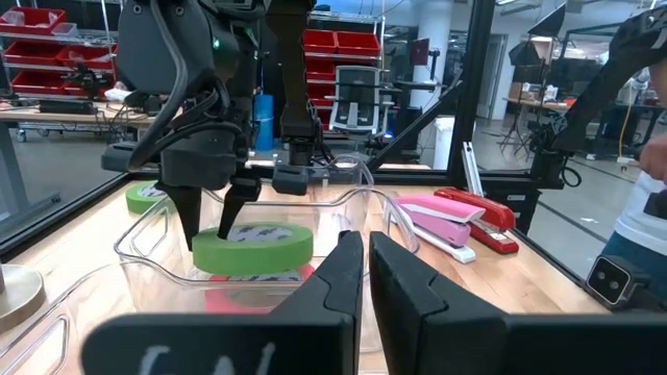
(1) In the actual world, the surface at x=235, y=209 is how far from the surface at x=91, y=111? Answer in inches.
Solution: 86.4
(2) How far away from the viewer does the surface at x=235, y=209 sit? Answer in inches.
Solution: 12.7
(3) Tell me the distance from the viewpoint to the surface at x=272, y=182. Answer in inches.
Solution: 12.3
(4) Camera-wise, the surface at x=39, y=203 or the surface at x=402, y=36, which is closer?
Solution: surface at x=39, y=203
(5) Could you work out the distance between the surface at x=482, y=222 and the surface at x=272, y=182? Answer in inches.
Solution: 15.2
